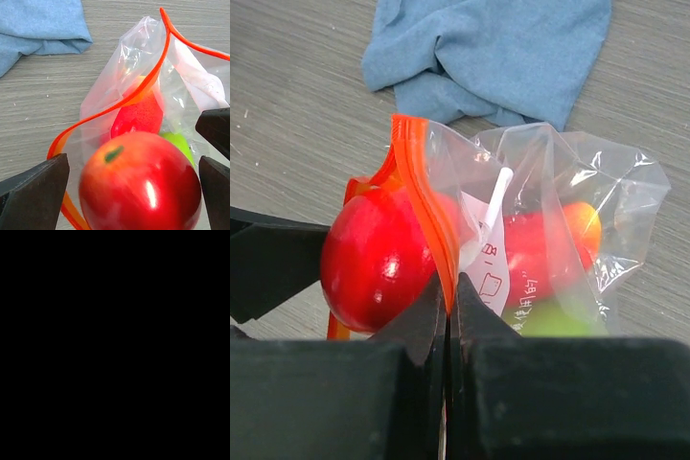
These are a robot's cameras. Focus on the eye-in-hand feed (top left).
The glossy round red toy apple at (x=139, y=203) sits 42 millimetres from the gripper's fingertips.
